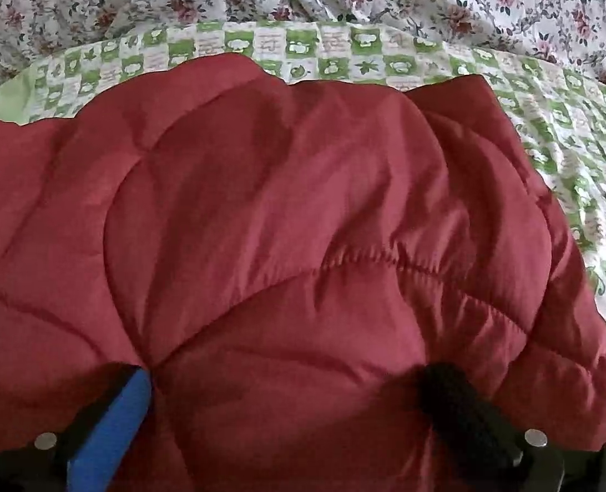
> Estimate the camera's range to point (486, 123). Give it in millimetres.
Close to 146 millimetres.
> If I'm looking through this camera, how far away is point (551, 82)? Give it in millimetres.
It's about 332 millimetres away.
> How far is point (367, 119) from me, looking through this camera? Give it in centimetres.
The camera is 12.9 centimetres from point (367, 119).
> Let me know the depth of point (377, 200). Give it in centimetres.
10.7 centimetres from the camera.
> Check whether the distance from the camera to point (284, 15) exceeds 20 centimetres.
yes
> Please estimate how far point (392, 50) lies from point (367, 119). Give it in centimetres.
Somewhere around 30.9 centimetres.
